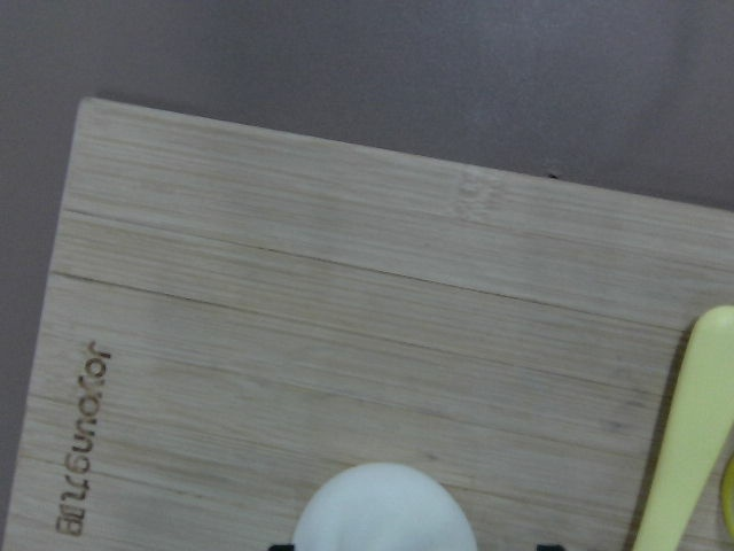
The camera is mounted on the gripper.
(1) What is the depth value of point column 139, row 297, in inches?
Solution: The distance from the camera to point column 139, row 297 is 7.5 inches.
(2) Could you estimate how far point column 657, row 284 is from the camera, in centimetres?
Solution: Relative to the camera, point column 657, row 284 sits at a depth of 17.8 centimetres.
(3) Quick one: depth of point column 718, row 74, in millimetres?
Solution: In this image, the depth of point column 718, row 74 is roughly 190 millimetres.
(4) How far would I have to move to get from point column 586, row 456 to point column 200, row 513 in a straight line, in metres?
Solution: The real-world distance between point column 586, row 456 and point column 200, row 513 is approximately 0.137 metres.
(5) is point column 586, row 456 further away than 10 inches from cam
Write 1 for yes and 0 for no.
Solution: 0
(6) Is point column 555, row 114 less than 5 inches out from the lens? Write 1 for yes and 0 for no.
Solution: 0
